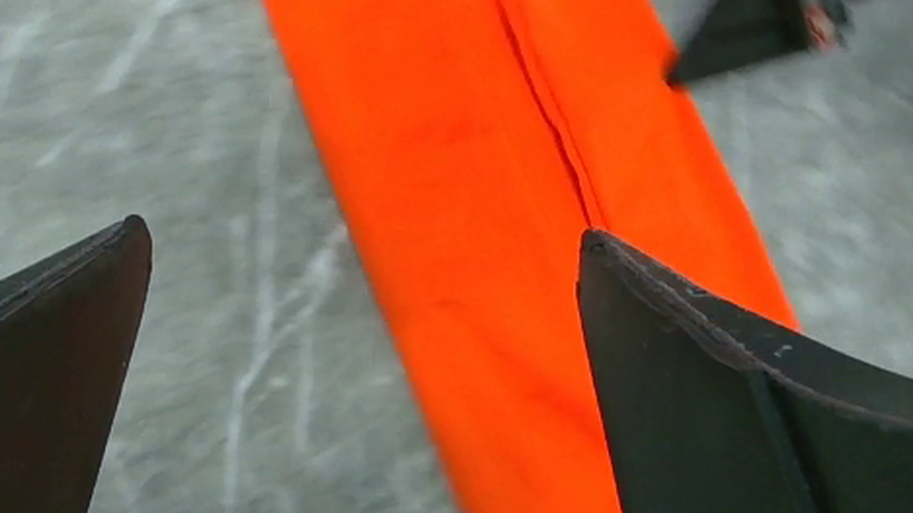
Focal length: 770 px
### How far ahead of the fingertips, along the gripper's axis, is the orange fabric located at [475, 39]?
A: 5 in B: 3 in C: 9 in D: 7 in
C

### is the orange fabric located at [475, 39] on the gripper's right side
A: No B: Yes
B

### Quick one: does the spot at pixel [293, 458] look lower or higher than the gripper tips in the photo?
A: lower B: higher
A

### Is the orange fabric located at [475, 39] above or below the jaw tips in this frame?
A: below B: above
B

